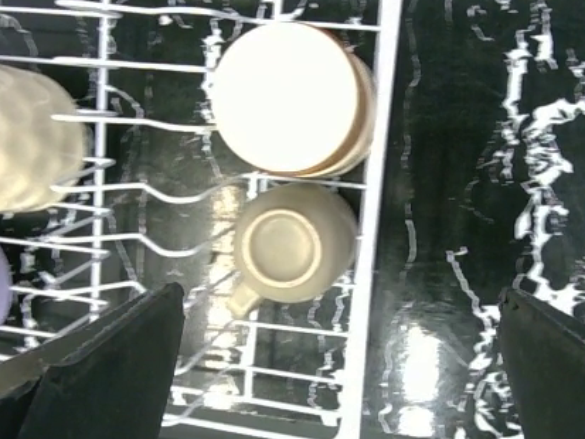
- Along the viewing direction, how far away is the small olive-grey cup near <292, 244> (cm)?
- 27.8 cm
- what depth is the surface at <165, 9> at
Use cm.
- 36.6 cm
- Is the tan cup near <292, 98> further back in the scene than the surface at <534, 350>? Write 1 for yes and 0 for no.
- 1
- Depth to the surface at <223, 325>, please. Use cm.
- 37.3 cm
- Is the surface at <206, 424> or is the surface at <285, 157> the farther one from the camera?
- The surface at <206, 424>
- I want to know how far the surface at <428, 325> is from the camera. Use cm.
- 34.1 cm
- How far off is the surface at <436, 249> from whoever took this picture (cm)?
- 33.7 cm
